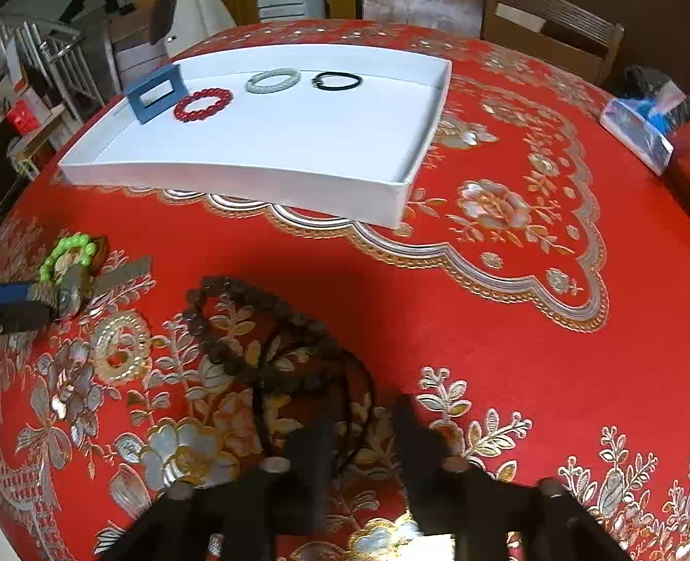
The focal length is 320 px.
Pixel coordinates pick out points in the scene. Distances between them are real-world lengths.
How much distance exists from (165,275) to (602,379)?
24.9 cm

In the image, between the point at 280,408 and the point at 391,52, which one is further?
the point at 391,52

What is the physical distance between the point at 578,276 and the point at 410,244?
0.346 ft

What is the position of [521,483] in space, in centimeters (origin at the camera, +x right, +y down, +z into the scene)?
(7.7, 8.5, 10.1)

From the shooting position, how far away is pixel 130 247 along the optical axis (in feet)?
0.583

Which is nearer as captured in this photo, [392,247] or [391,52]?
[392,247]

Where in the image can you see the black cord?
(350, 396)

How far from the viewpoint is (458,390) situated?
0.126 metres

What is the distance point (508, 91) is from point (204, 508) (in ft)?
1.364

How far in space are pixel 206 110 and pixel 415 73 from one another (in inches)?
7.81

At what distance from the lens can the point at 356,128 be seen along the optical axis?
0.725 ft

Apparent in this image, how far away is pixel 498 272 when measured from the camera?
15.6 centimetres

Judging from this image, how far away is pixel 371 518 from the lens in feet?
0.327

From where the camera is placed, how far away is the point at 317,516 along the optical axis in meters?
0.061

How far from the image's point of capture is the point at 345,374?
5.18 inches

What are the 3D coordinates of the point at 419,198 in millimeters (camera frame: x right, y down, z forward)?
(44, -50, 183)

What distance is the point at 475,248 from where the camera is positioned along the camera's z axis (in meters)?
0.164

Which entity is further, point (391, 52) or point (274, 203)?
point (391, 52)
